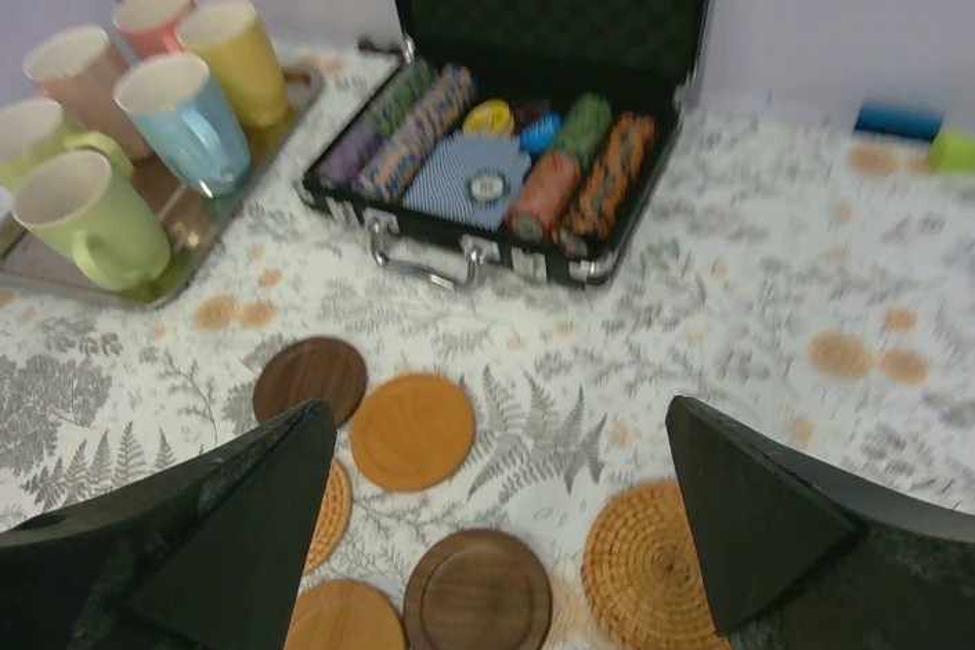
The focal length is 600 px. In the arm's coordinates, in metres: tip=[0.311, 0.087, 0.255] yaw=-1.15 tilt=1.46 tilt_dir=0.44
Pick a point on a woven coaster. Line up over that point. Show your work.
Woven coaster: pixel (332, 526)
Going straight down, the gripper lands at: (568, 598)
Error right in the image ≈ -0.154 m
Error up in the image ≈ 0.048 m
Image right, in the arm's axes = (cos(yaw), sin(yaw)) = (cos(-1.15), sin(-1.15)) = (0.408, -0.913)
Image up, in the arm's axes = (-sin(yaw), cos(yaw)) = (0.913, 0.408)
Move = error right * image right + error up * image up = -0.154 * (0.408, -0.913) + 0.048 * (0.913, 0.408) = (-0.019, 0.160) m
New position = tip + move = (0.311, 0.087) + (-0.019, 0.160) = (0.292, 0.247) m
Distance to move = sqrt((-0.019)^2 + 0.160^2) = 0.161 m
Lined up already (within 0.02 m)? 0.161 >= 0.02, so no
